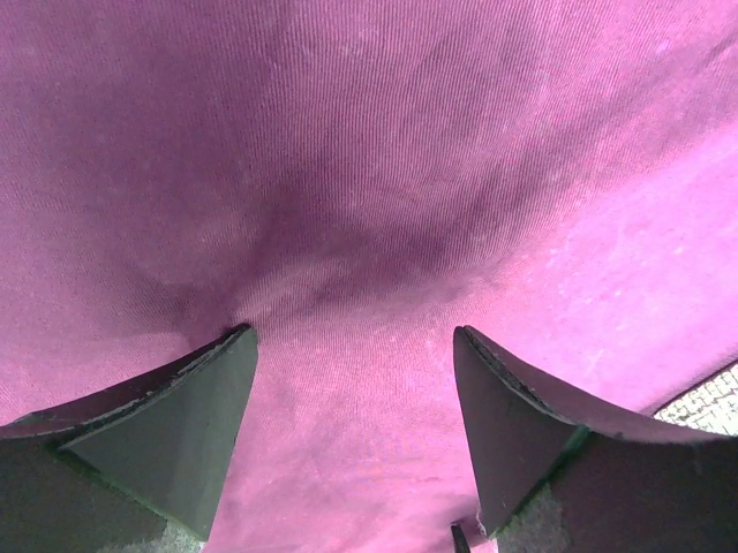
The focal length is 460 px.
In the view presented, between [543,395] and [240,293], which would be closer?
[543,395]

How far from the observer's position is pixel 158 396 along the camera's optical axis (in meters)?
0.087

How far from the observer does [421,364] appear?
188 mm

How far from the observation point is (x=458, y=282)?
15.6 cm

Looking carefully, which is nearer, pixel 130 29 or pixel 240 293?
pixel 130 29

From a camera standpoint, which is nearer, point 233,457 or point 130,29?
point 130,29

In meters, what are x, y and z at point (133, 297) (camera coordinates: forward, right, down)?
(0.129, -0.067, 0.005)

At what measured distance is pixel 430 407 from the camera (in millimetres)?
217

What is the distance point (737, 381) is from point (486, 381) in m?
0.247

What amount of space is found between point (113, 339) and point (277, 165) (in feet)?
0.257

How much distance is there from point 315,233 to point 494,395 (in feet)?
0.208

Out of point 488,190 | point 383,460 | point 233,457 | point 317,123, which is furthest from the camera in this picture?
point 383,460

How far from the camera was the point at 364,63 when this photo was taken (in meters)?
0.097

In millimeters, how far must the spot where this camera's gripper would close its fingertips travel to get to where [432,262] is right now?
35

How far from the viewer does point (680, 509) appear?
0.153 ft

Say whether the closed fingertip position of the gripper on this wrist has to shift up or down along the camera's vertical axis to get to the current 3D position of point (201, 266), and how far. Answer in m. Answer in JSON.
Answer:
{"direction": "up", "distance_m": 0.021}

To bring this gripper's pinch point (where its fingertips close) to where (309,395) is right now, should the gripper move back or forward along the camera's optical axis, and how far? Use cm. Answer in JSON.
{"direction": "forward", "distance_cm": 3.8}

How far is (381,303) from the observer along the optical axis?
0.508 feet

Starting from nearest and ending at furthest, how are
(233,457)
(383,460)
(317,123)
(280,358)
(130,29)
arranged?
1. (130,29)
2. (317,123)
3. (280,358)
4. (233,457)
5. (383,460)

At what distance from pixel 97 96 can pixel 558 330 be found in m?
0.179

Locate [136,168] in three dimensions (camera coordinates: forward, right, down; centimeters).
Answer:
(10.2, -5.2, -2.6)

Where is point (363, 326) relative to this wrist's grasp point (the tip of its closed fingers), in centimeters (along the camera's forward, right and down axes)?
(1.3, 0.4, -0.1)

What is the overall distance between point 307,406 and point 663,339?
174mm

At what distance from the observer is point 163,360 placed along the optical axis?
15.1 cm

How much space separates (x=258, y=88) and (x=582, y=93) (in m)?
0.080

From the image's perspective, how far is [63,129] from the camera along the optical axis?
0.092 metres

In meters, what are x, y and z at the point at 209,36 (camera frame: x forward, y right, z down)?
(0.086, -0.030, -0.047)
